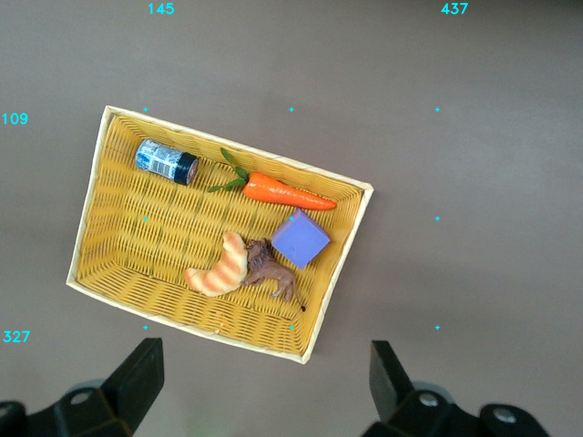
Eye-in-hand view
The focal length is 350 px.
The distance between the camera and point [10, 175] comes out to 0.568m.
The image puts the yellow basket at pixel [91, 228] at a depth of 0.503m.
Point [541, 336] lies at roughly 0.590m from the camera.
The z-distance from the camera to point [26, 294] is 0.600m.
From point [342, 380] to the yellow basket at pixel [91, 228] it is 0.474m.
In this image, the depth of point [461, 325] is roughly 0.590m.
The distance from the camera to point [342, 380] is 0.613m.
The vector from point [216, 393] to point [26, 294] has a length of 0.369m.
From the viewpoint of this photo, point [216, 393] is 0.623m away.
